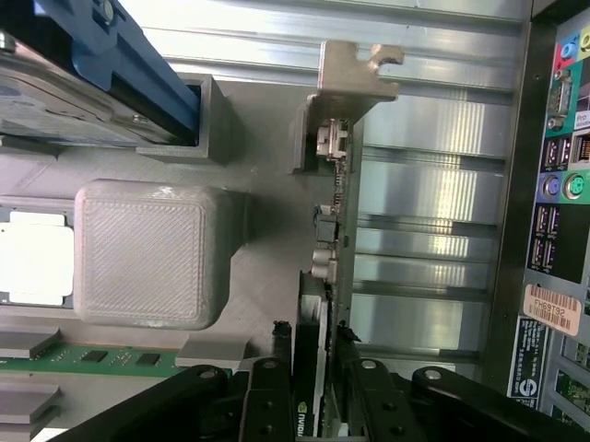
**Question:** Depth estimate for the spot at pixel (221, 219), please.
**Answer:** The spot at pixel (221, 219) sits about 7.2 cm away.

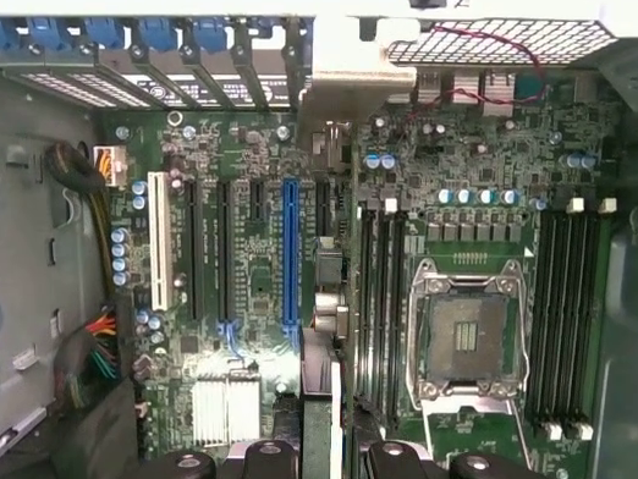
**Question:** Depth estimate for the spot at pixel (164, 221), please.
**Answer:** The spot at pixel (164, 221) sits about 29.1 cm away.

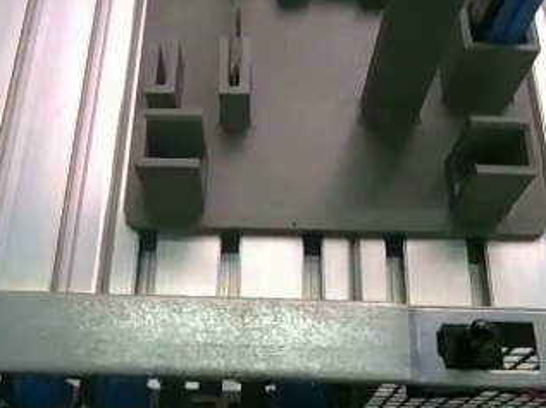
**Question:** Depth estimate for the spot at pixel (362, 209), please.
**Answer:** The spot at pixel (362, 209) sits about 33.3 cm away.

